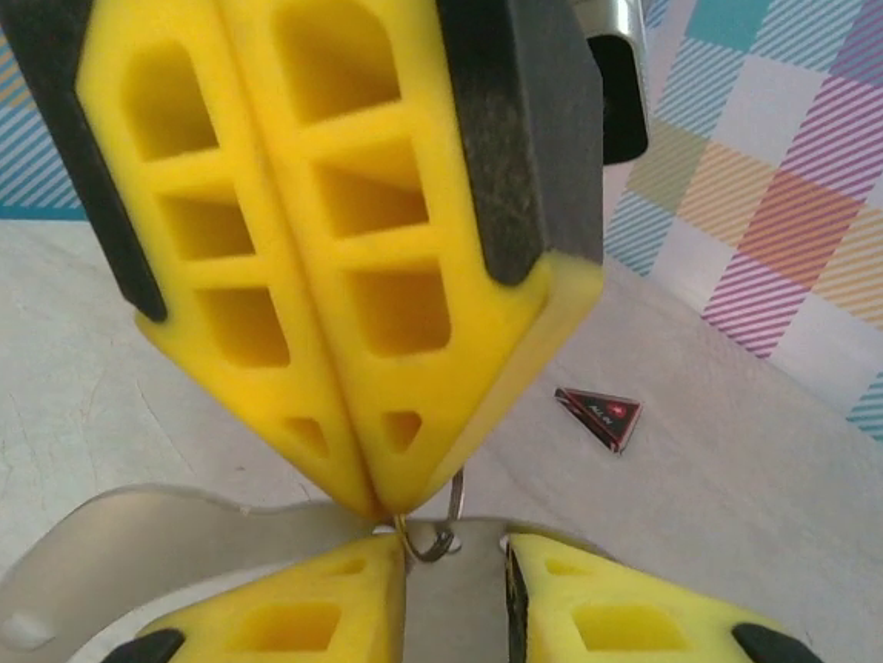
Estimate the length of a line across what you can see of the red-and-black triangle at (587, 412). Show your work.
True size ≈ 5.7 cm
Endpoints: (557, 400), (632, 430)
Size in the image = √((632 - 557)² + (430 - 400)²) = 81 px
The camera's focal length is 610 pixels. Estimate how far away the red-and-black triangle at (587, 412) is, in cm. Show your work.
Distance from the camera = focal length · true size / size in the image = 610 · 5.7 / 81 = 42.9 cm
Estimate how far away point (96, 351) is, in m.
0.38
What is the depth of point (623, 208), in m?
0.75
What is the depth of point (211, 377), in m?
0.07
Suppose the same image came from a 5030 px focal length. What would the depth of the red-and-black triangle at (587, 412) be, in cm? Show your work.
Distance from the camera = focal length · true size / size in the image = 5030 · 5.7 / 81 = 354.0 cm
